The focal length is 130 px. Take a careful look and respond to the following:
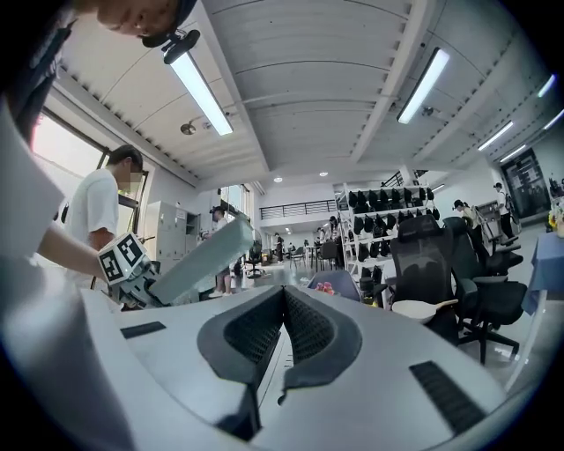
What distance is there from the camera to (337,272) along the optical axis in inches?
41.04

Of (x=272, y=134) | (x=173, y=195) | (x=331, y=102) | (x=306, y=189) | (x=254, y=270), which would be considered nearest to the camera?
(x=331, y=102)

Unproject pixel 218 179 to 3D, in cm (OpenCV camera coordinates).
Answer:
(-161.6, -105.6, 305.9)

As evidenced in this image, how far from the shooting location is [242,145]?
2253 millimetres

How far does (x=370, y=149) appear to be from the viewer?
2.40 meters

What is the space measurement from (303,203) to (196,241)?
3884mm

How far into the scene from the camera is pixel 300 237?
544.6cm

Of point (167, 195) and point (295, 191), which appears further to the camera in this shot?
point (295, 191)

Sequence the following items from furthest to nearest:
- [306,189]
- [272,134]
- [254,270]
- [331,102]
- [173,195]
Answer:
[306,189] > [254,270] > [173,195] > [272,134] > [331,102]

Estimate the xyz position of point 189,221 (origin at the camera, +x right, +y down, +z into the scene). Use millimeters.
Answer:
(-1946, 2, 2466)

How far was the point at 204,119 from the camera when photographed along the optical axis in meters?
1.51

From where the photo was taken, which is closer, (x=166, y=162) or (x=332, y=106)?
(x=332, y=106)

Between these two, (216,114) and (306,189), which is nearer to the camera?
(216,114)

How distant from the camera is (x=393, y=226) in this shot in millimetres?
1853

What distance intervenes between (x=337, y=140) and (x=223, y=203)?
4.14 meters

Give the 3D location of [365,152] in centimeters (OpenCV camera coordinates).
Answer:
(185.5, -154.8, 253.1)

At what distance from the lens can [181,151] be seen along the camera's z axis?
2.04m

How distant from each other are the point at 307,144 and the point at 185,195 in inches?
118.16

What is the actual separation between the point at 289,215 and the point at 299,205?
0.54m

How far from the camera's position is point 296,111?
161.8 cm

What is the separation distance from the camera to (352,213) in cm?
196.9

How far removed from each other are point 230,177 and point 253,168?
1.997 ft

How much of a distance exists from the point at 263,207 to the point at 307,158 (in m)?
3.04
